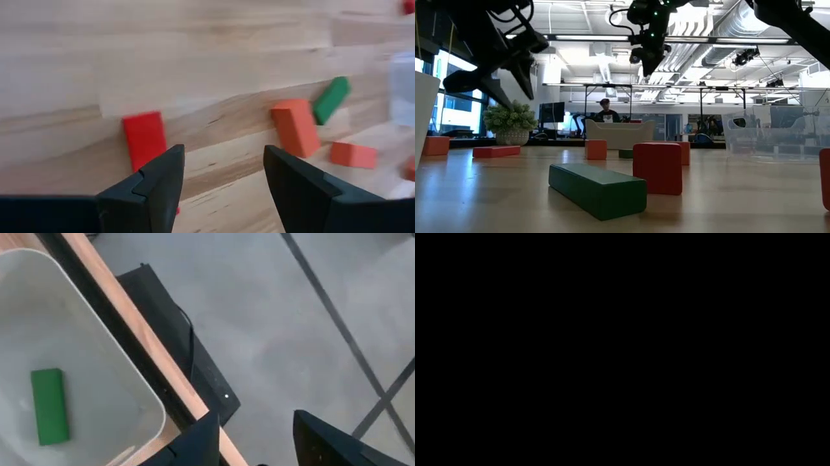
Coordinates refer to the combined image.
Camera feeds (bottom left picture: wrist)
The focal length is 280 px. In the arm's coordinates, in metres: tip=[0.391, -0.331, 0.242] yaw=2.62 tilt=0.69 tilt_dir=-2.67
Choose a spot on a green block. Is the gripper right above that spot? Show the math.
Green block: at (48, 407)
Going straight down, the gripper lands at: (157, 428)
Offset right in the picture ≈ -0.111 m
Offset up in the picture ≈ 0.018 m
Picture right, in the arm's axes = (cos(yaw), sin(yaw)) = (cos(2.62), sin(2.62)) = (-0.867, 0.498)
Picture up, in the arm's axes = (-sin(yaw), cos(yaw)) = (-0.498, -0.867)
Move = offset right × picture right + offset up × picture up = -0.111 × (-0.867, 0.498) + 0.018 × (-0.498, -0.867) = (0.087, -0.071) m
New position = tip + move = (0.391, -0.331) + (0.087, -0.071) = (0.478, -0.402) m
Length of the move = √(0.087² + (-0.071)²) = 0.112 m
Lined up (within 0.02 m)? 0.112 ≥ 0.02, so no
